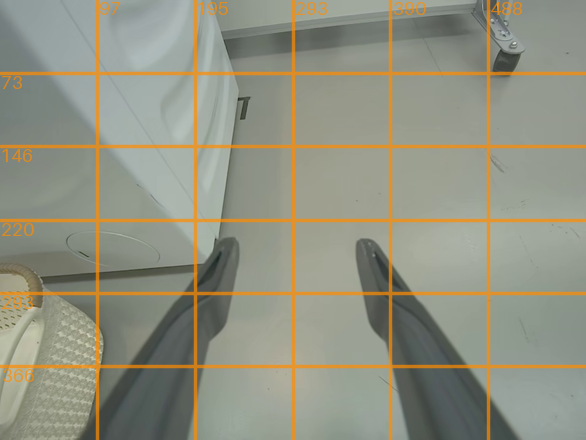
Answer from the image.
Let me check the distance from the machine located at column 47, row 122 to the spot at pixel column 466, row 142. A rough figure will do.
57 cm.
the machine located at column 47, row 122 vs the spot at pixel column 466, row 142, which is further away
The spot at pixel column 466, row 142.
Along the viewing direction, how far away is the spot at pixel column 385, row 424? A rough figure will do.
30 cm.
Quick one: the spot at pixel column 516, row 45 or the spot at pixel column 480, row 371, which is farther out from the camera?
The spot at pixel column 516, row 45.
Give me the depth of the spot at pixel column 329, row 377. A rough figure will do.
34 cm.
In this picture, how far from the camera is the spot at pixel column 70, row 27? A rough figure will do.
19 cm.
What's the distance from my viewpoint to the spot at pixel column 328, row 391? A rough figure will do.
33 cm.
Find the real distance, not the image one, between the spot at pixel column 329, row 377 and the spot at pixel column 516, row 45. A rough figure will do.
68 cm.
